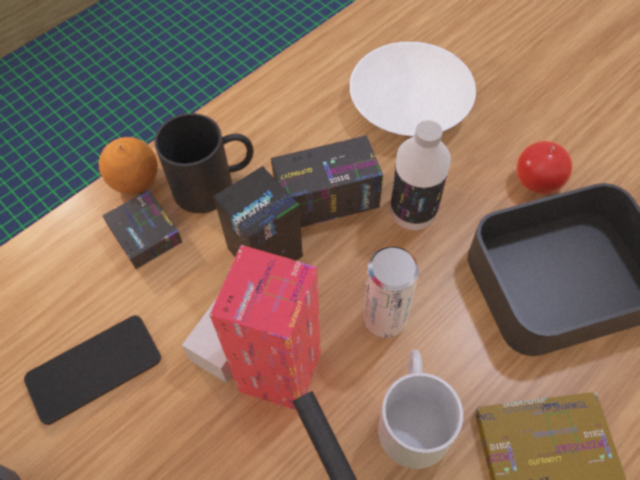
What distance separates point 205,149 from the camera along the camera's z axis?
89.8 cm

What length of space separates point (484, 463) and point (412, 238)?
0.949ft

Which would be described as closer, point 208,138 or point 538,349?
point 538,349

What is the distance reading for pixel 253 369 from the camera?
26.48 inches

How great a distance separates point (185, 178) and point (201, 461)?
1.093ft

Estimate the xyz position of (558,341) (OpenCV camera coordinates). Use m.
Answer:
(0.269, 0.115, 0.752)

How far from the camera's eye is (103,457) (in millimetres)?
731

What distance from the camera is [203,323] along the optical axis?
0.755 metres

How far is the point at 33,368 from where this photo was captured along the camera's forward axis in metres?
0.777

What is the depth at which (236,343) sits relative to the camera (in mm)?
620

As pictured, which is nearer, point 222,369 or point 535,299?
point 222,369

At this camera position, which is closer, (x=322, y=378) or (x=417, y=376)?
(x=417, y=376)

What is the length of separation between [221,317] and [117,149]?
380 millimetres

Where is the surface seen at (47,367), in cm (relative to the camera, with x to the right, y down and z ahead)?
(-31.7, 14.8, 77.6)

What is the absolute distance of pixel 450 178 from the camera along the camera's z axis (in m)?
0.913

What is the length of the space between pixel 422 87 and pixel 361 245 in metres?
0.286

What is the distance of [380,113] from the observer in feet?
3.174
